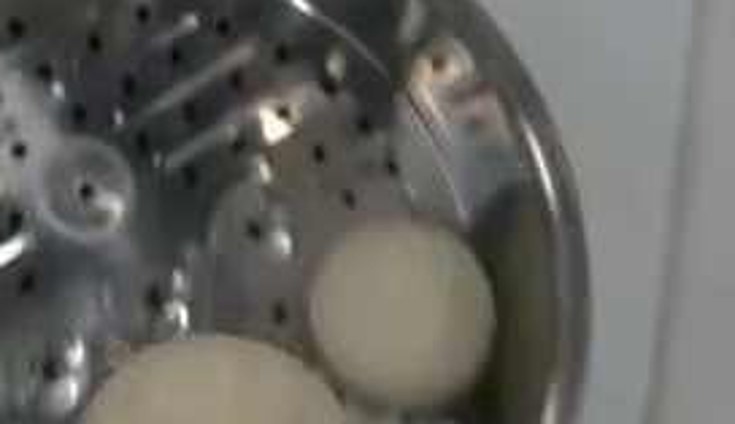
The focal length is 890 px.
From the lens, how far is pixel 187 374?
22.6 centimetres

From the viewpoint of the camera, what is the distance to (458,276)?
13.90 inches

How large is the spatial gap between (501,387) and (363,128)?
127 mm

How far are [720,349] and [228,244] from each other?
14.54 inches

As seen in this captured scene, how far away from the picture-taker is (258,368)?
0.231 meters

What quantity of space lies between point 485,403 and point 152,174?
0.161 metres

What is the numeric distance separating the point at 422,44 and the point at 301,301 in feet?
0.372

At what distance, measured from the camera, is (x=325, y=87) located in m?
0.397

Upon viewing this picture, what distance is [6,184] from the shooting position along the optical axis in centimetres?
34.2

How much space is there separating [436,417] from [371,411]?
0.025 meters

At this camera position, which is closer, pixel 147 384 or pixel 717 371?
pixel 147 384

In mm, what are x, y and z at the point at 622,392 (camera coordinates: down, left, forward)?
(112, -153, 581)

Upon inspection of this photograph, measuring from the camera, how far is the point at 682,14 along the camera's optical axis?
65.4 cm

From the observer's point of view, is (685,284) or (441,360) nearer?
(441,360)

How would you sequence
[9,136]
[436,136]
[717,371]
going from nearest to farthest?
[9,136] < [436,136] < [717,371]

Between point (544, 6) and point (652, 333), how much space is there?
218mm

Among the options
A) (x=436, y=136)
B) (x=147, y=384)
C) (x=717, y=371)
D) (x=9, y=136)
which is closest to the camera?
(x=147, y=384)

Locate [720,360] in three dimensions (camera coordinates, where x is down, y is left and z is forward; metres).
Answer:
(0.095, -0.215, 0.605)

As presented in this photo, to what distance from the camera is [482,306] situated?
0.353 m

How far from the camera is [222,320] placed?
1.191 feet

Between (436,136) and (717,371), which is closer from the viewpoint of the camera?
(436,136)

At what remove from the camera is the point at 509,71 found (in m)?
0.345

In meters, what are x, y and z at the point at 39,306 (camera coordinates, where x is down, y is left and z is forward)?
(0.037, 0.131, 0.338)
